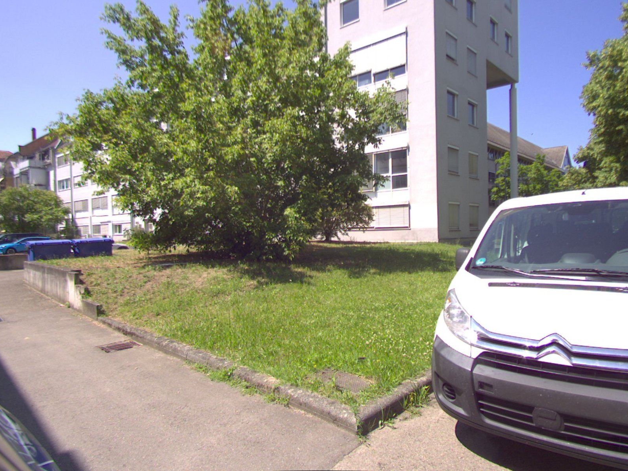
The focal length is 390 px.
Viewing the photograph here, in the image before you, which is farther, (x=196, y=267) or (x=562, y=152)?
(x=562, y=152)

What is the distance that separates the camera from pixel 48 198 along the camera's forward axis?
49.7 meters

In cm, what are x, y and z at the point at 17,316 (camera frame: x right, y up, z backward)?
(-674, -181, -912)

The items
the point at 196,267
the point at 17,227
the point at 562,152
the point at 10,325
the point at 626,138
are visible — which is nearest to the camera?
the point at 10,325

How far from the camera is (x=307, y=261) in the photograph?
38.1 feet

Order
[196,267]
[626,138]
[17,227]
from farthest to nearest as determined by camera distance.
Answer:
[17,227]
[626,138]
[196,267]

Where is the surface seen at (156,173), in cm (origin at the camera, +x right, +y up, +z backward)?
(-383, 146, -963)

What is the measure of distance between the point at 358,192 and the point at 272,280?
9.48 feet

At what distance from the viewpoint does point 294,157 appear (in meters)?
9.22

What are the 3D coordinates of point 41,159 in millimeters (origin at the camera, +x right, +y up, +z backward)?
(-39200, 10622, -57477)

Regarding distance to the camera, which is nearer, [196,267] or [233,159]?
[233,159]

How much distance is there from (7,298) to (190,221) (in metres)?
6.58

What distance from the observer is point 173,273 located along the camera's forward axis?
9.84 meters

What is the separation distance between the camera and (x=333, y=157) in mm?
10135

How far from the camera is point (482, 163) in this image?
24.4 metres

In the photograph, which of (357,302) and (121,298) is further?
(121,298)

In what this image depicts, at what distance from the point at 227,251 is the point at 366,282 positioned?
379 cm

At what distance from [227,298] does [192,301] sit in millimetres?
709

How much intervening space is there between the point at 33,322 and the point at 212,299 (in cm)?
410

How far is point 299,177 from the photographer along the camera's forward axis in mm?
9254

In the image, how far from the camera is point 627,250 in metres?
4.50

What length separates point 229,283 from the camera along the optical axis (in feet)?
29.1

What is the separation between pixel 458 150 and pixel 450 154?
0.94 m
